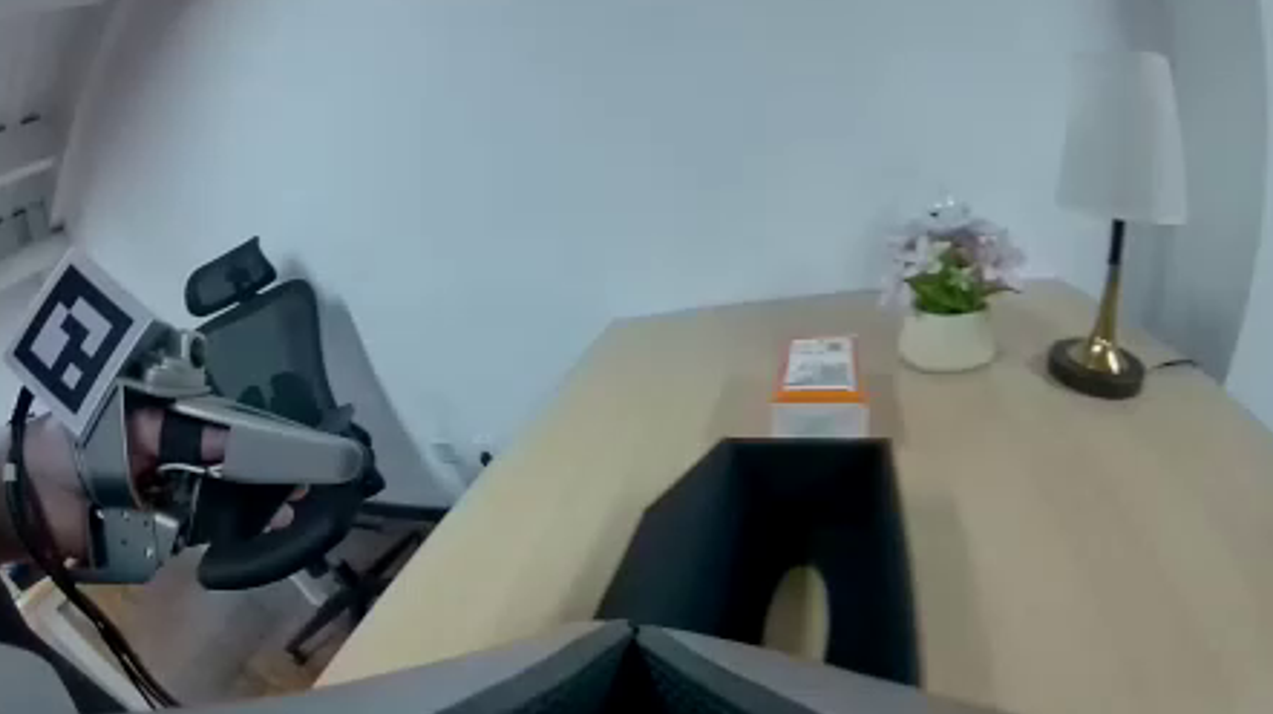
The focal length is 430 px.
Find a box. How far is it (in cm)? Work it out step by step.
Location: (819, 401)
Opposite edges: (776, 387), (859, 387)
Size in pixels = 859 - 776 = 83 px
Physical size: about 7.7 cm
Distance = focal length * physical size / size in pixels = 430 * 7.7 / 83 = 39.9 cm
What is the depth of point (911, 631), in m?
0.171
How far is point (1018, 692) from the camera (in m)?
0.189
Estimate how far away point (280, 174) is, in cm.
89.3
